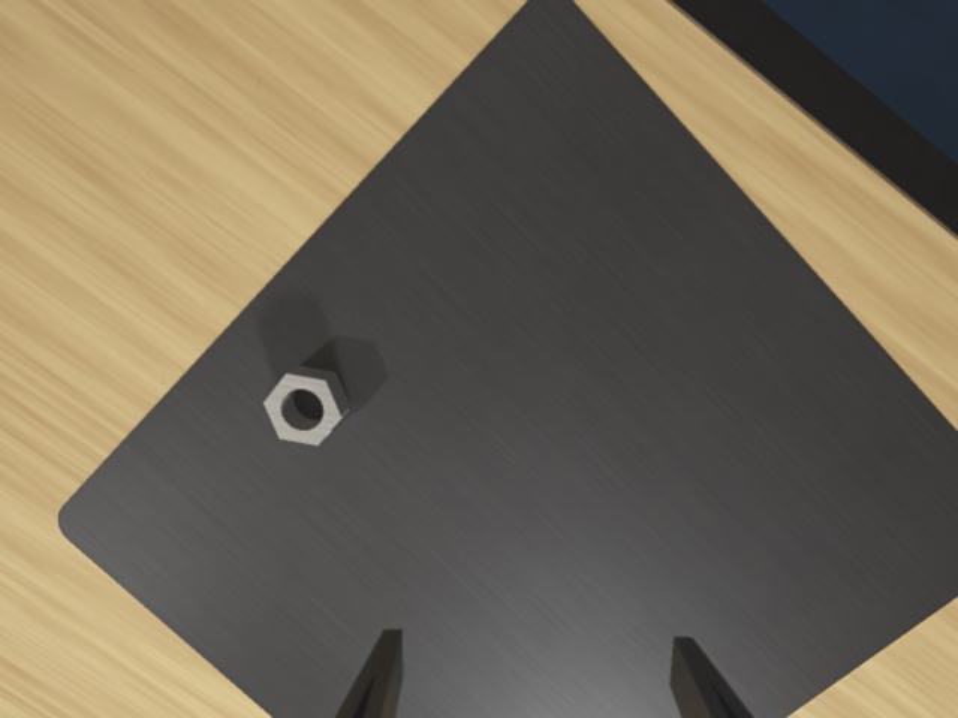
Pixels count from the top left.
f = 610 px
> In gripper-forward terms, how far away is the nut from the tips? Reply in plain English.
About 11.2 cm along the axis.
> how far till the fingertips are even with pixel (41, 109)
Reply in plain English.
Still 12.2 cm.
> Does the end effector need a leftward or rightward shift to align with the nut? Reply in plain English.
It's left for the nut.
